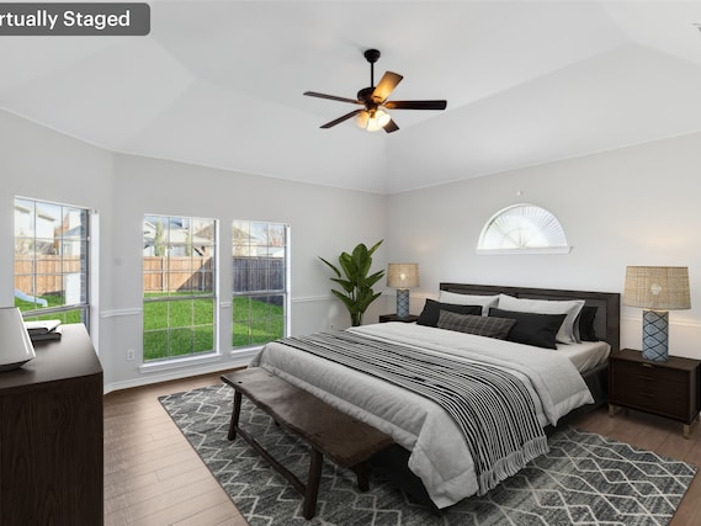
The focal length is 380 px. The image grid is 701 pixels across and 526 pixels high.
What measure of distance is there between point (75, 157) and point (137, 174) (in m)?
0.65

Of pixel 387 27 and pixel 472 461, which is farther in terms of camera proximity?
pixel 387 27

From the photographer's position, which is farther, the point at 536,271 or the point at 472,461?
the point at 536,271

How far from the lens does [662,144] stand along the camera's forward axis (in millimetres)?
3668

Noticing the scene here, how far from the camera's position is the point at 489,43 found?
3.00 m

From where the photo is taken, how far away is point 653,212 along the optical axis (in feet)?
12.2

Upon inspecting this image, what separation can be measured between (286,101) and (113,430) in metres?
3.54

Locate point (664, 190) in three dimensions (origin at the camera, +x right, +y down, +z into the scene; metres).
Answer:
(3.04, -0.70, 3.66)

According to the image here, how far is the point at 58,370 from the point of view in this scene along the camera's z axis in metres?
1.64

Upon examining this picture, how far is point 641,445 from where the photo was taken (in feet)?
9.72

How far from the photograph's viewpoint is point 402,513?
2197 mm

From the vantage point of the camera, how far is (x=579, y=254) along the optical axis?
4269mm

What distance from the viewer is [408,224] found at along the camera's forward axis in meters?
6.29

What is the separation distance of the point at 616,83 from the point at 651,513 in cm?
328

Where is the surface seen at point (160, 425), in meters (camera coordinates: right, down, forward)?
(-1.67, 1.43, 3.35)

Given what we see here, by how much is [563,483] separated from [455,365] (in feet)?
3.21

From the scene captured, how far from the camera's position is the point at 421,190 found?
238 inches

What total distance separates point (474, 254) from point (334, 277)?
2173 mm

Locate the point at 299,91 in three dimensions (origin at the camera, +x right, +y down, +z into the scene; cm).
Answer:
(-51, -174, 386)

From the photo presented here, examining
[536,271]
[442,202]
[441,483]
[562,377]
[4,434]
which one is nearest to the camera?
[4,434]

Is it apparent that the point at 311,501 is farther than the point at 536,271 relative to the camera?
No

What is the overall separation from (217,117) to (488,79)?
9.21ft

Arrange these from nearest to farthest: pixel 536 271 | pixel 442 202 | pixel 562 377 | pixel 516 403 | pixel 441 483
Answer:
pixel 441 483, pixel 516 403, pixel 562 377, pixel 536 271, pixel 442 202
